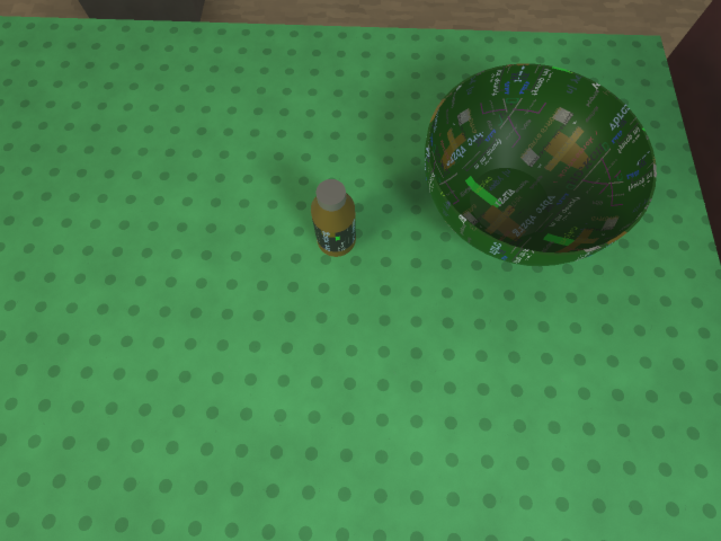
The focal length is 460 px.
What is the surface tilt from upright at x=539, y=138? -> 48°
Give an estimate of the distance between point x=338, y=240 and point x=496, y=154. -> 0.246 meters
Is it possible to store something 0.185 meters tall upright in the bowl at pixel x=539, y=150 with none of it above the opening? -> no
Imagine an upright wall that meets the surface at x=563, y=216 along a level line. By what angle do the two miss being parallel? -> 56°
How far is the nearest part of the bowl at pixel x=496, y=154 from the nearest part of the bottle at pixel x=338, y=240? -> 0.083 meters
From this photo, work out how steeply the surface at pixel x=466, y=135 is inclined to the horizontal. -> 49°
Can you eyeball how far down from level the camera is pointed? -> 69°
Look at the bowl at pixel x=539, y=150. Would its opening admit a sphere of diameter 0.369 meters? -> no
